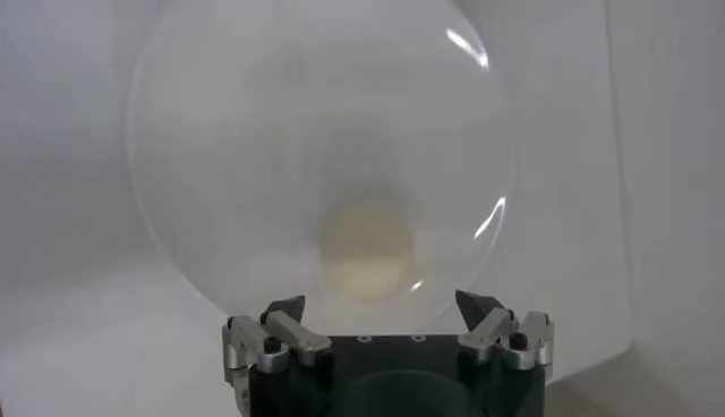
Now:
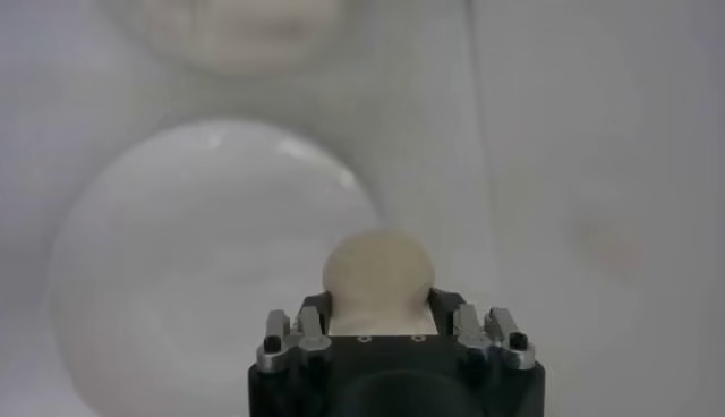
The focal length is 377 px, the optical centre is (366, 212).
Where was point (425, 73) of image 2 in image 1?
out of view
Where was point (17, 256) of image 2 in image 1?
[98, 112]
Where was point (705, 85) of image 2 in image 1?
out of view
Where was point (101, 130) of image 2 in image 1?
out of view
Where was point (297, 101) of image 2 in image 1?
out of view
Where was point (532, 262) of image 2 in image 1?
[674, 153]
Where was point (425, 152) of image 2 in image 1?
[543, 24]
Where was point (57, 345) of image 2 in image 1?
[150, 221]
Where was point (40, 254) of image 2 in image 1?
[123, 111]
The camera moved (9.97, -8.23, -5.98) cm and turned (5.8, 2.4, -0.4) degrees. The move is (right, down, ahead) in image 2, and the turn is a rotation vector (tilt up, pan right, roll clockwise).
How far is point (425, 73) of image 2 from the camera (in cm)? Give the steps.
Same point in image 1: out of view, so can't triangulate
Depth by eye: about 50.1 cm
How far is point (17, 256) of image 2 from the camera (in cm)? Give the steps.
Same point in image 1: (98, 112)
Lens distortion: small
Without the rotation = (98, 112) rotated by (-5.8, -2.4, 0.4) degrees = (80, 148)
Parallax in y = 148 - 256 = -108 px
Pixels from centre = 148 - 212 = -64 px
Depth = (focal length * move down - pixels from centre * move ahead) / parallax = (377 * (-8.23) - (-64) * (-5.98)) / (-108) = (-3102.71 - 382.72) / (-108) = -3485.43 / (-108) = 32.3 cm
